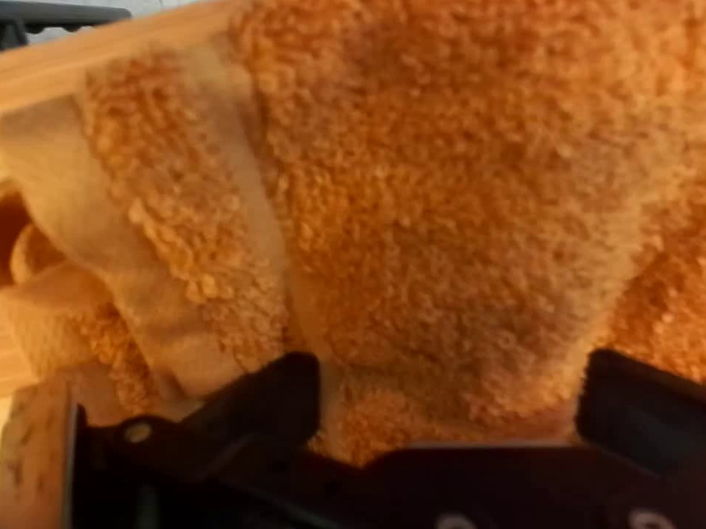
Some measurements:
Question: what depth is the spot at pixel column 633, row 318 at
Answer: 134 millimetres.

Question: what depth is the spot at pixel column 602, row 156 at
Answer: 113 millimetres.

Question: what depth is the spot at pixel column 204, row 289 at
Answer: 118 millimetres.

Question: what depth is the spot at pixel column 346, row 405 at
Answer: 137 millimetres.

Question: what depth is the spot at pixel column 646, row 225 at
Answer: 123 millimetres.

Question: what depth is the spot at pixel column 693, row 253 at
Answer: 127 millimetres.

